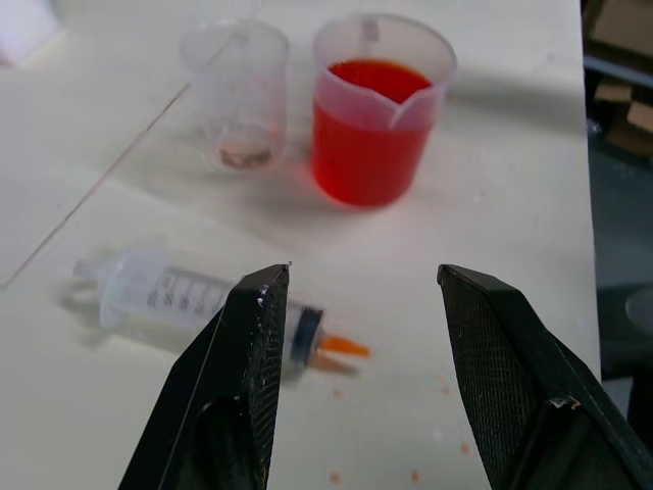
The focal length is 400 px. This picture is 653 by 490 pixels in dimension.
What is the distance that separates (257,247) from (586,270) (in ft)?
0.81

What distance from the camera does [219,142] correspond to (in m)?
0.32

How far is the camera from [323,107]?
267mm

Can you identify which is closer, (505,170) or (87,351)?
(87,351)

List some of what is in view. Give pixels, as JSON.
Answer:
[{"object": "plain clear cup", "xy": [236, 89]}]

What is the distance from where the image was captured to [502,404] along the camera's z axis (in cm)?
6.9

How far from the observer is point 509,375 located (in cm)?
6.6

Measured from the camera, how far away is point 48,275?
267 millimetres

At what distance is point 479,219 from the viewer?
0.32 m

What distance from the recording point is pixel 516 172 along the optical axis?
35.6cm

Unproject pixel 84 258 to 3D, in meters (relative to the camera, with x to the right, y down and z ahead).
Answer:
(-0.166, 0.007, 0.276)

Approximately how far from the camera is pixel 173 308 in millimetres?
231

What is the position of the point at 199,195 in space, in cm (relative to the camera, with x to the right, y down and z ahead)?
(-9.9, -4.2, 31.7)

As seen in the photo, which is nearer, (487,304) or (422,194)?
(487,304)

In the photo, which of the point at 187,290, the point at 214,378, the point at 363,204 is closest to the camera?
the point at 214,378

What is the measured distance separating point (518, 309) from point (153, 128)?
1.176 feet

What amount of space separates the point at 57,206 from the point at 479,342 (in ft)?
1.06

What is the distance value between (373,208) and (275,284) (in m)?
0.24
